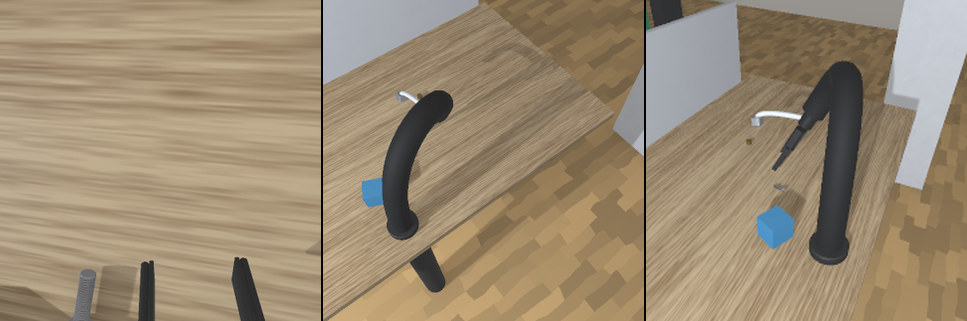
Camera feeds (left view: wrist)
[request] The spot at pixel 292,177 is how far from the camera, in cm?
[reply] 13 centimetres
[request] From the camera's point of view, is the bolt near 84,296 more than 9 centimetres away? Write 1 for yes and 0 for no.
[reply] 1
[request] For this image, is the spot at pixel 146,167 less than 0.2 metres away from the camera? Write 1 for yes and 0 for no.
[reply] 1
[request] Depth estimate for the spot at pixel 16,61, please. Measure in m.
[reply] 0.15 metres
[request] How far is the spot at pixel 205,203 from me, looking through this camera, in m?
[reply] 0.14 metres
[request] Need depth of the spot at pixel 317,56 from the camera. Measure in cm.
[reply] 12 centimetres
